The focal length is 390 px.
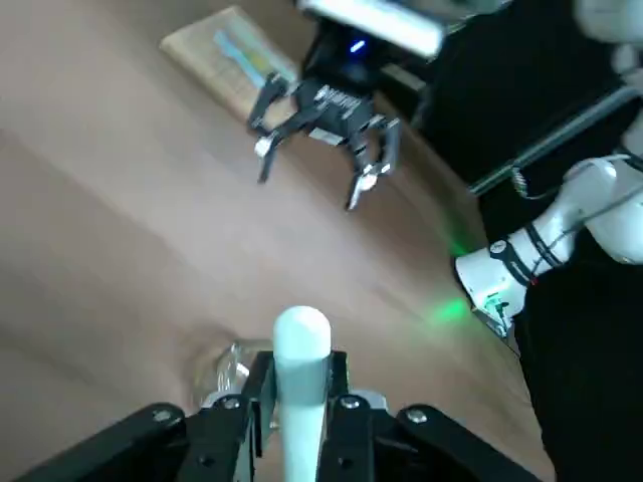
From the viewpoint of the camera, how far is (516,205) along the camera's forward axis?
1380 mm

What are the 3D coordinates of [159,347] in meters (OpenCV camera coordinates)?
(-0.153, 0.095, 0.363)

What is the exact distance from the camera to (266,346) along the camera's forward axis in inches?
17.76

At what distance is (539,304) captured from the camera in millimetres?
1041

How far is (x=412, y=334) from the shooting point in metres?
0.688

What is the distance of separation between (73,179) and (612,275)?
43.74 inches

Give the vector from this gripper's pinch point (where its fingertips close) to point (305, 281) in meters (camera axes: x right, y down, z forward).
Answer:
(-0.017, 0.000, 0.408)

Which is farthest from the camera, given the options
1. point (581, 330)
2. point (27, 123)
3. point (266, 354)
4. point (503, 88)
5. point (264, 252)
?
point (503, 88)

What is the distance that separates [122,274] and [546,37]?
1439 millimetres

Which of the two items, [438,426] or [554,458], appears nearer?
[438,426]

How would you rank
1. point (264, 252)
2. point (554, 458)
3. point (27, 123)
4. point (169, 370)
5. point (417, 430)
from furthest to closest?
point (554, 458) → point (264, 252) → point (27, 123) → point (169, 370) → point (417, 430)

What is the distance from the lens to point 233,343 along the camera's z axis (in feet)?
1.386

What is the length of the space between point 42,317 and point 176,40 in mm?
519

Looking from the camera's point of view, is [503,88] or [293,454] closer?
[293,454]

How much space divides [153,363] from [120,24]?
517 mm

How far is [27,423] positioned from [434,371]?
0.576 m

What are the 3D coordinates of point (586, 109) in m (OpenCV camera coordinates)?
(0.902, -0.469, 1.325)

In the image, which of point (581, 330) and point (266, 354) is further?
point (581, 330)

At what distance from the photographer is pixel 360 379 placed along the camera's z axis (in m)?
0.532

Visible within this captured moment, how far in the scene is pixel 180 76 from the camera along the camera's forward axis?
61.7cm

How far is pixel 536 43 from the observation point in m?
1.257

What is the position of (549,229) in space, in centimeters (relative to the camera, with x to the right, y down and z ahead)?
(49.8, -3.8, 85.4)

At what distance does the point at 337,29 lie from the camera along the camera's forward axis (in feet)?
1.322

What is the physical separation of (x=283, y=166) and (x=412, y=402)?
17.41 inches

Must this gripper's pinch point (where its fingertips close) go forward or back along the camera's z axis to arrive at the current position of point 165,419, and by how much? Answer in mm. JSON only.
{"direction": "back", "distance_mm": 54}

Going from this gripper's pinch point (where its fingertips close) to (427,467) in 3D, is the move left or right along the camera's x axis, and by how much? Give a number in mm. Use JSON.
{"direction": "right", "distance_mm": 34}

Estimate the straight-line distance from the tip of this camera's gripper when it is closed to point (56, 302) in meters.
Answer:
0.272
